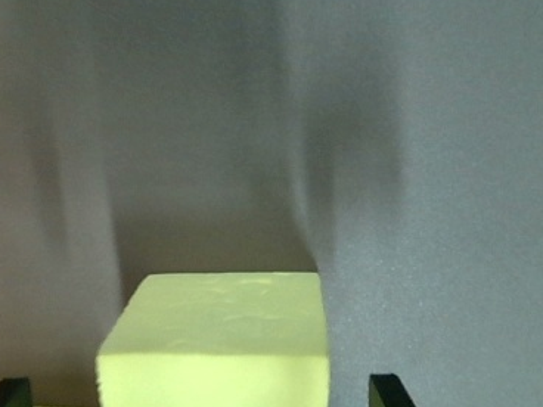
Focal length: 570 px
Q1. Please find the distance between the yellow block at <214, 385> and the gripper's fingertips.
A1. 2.5 centimetres

